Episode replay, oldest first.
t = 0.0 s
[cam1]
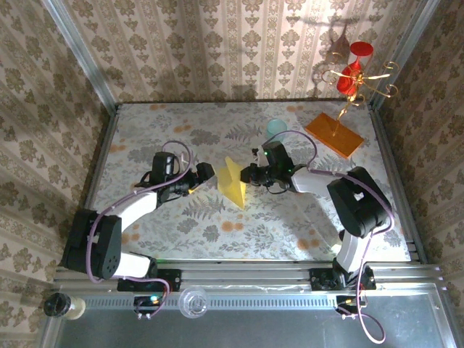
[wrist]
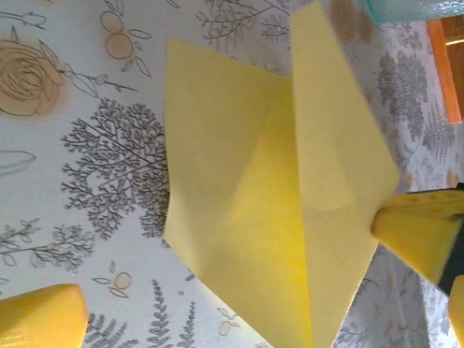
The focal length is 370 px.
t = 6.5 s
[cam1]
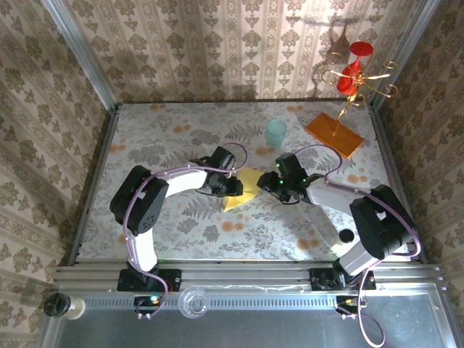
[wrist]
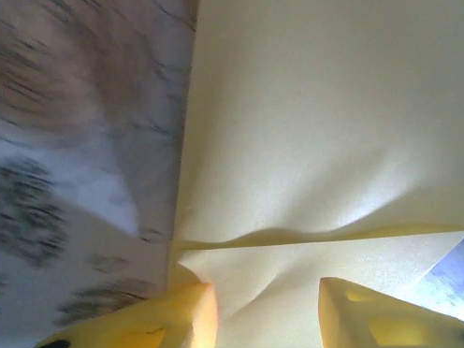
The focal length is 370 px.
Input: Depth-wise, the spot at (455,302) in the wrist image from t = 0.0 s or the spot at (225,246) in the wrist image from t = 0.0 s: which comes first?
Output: The spot at (455,302) in the wrist image from t = 0.0 s.
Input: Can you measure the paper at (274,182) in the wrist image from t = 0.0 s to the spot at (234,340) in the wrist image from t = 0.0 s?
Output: Around 9.5 cm.
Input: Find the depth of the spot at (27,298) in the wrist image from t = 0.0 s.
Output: Around 8.8 cm.
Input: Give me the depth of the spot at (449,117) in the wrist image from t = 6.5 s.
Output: Around 10.7 cm.
